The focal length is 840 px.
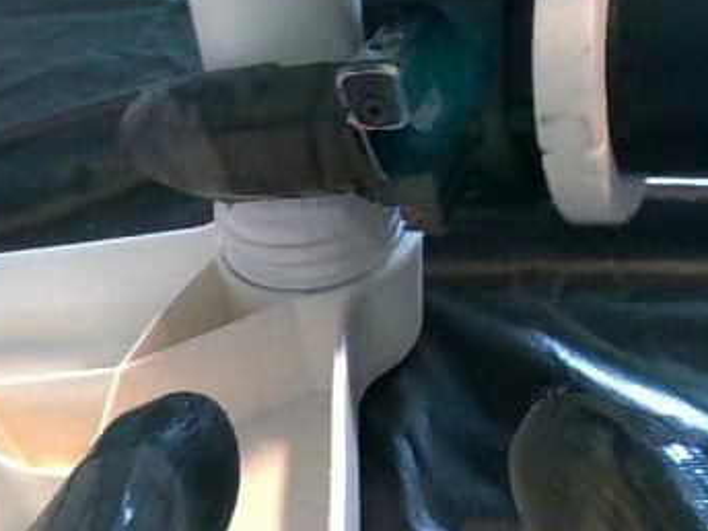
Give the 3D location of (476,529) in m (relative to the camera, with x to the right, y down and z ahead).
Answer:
(0.024, 0.052, 0.161)

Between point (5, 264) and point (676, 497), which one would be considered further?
point (5, 264)

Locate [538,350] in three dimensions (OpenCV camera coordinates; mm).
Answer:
(44, 21, 201)

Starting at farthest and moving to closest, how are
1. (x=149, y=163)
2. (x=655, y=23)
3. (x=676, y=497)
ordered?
(x=149, y=163) → (x=655, y=23) → (x=676, y=497)

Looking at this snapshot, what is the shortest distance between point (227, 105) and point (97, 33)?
0.758ft

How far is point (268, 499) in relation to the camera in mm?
167

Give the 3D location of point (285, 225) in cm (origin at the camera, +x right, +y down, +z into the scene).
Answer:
(-1.5, -0.8, 17.6)

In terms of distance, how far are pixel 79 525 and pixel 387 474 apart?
0.373 feet

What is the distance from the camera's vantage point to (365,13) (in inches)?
5.93

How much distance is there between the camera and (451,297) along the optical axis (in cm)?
21.9

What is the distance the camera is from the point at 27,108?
313 millimetres

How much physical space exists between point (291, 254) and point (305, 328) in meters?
0.017

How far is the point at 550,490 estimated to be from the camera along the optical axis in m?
0.092

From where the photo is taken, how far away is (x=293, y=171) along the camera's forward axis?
15.1 centimetres

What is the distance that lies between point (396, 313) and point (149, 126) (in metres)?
0.069

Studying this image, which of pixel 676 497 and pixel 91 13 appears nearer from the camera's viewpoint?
pixel 676 497

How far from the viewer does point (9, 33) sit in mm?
376

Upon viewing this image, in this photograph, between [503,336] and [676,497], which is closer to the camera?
[676,497]

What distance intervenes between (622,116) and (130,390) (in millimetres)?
109

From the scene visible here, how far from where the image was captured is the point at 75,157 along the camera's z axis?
28.2cm

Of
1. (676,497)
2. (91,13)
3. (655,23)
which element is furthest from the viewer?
(91,13)

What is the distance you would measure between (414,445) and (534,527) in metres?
0.082

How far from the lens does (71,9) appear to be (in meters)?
0.387
